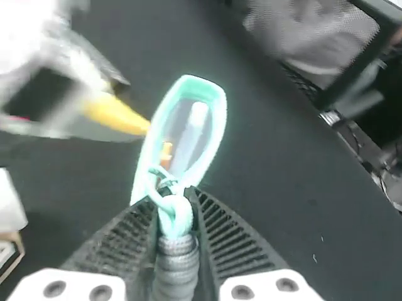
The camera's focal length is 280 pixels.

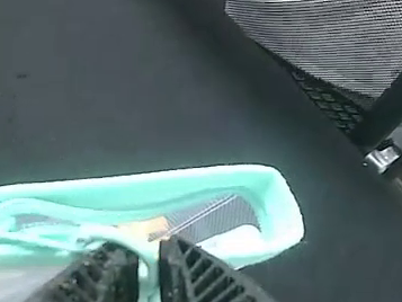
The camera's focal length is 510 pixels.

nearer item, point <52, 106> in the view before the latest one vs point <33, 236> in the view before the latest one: point <52, 106> in the view before the latest one
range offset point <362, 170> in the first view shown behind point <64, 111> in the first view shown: 34.4 cm
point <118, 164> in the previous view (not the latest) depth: 36.5 cm
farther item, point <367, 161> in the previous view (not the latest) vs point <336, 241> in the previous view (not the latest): point <367, 161> in the previous view (not the latest)
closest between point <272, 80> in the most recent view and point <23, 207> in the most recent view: point <23, 207> in the most recent view
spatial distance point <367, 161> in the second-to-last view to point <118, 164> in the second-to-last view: 149.7 cm
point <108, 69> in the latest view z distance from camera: 46.9 cm
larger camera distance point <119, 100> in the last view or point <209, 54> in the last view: point <209, 54> in the last view
